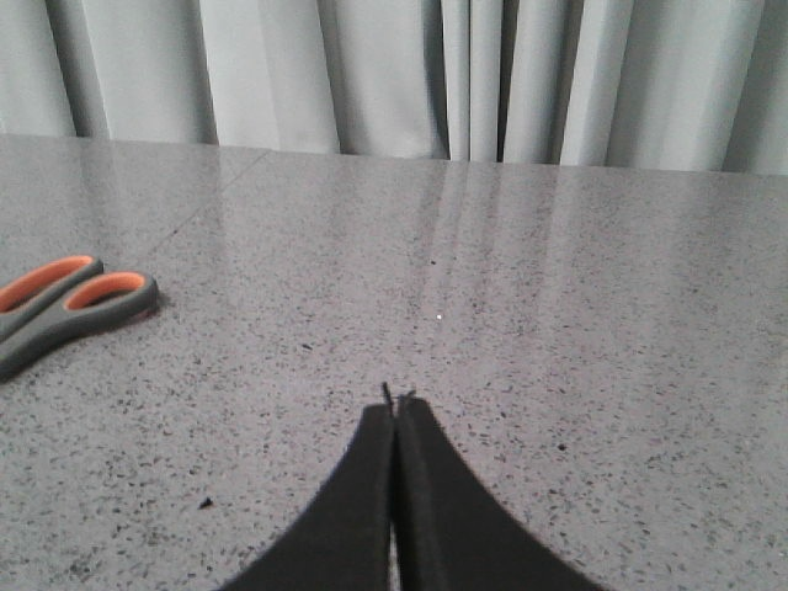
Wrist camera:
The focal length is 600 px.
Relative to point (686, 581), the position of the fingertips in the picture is higher.
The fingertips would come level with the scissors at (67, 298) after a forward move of 18.7 cm.
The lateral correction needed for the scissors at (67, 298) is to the left.
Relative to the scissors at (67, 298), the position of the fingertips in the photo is lower.
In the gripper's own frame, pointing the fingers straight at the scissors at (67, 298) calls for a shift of 16.4 cm to the left and 4.4 cm down.
